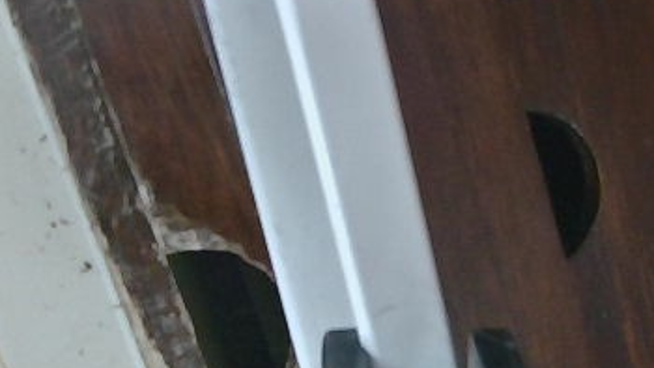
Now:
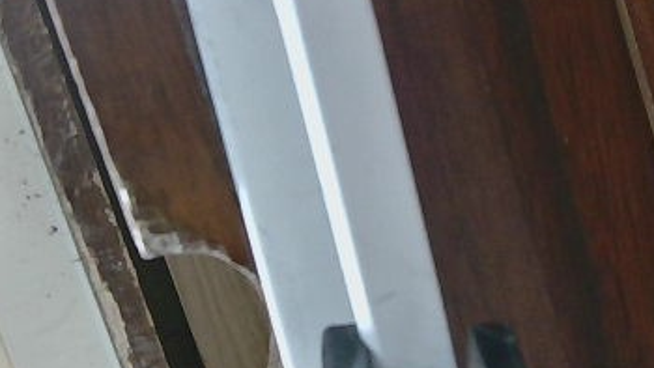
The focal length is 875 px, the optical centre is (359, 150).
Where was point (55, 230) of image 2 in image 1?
[88, 268]
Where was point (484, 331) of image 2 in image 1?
on the gripper
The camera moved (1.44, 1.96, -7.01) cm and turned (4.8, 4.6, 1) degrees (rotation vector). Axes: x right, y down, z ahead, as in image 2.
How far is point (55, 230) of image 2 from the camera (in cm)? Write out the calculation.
In image 1: (88, 268)
Lens distortion: small
Corrected for the turn = (88, 268) rotated by (-4.8, -4.6, -1) degrees = (7, 354)
Parallax in y = 354 − 230 = 124 px
Pixels from centre = 354 − 150 = 204 px
Depth = (focal length × move down − pixels from centre × move ahead) / parallax = (875 × 1.96 − 204 × (-7.01)) / 124 = (1715 − (-1430.04)) / 124 = 3145.04 / 124 = 25.4 cm
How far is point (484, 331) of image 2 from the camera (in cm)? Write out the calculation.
In image 1: it moves with the camera, so can't triangulate
Estimated depth ≈ 14.8 cm
